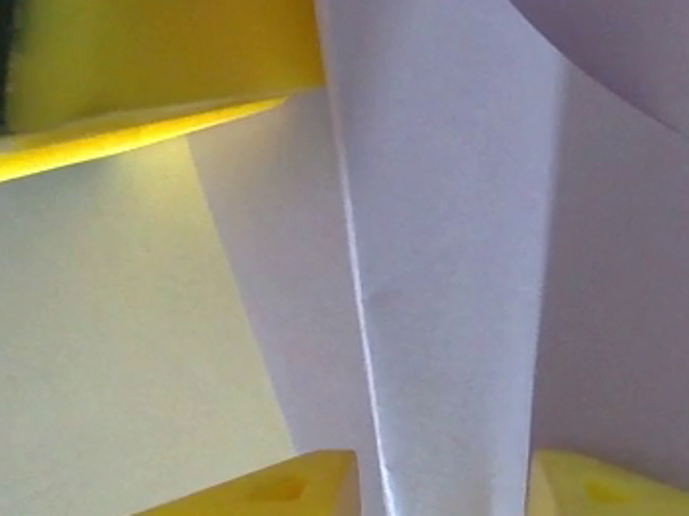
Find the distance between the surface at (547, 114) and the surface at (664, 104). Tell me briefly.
Looks like 1.3 cm.

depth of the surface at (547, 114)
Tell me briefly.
Looks like 8.8 cm.

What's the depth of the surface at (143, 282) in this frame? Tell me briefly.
12.7 cm or so.

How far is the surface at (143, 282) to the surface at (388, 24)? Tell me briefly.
Best guess: 5.8 cm.

